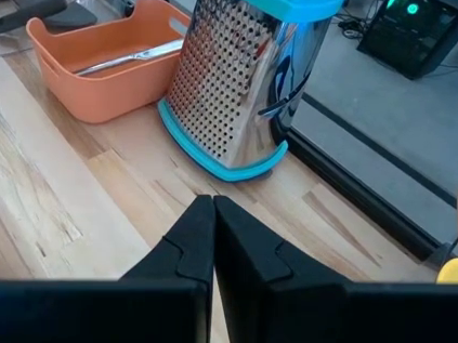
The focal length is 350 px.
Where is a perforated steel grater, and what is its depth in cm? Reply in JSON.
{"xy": [270, 1], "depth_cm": 27.1}
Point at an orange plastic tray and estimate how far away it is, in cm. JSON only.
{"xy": [104, 94], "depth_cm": 38.6}
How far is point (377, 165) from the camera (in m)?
1.784
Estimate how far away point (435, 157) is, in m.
1.907
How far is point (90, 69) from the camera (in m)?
0.466
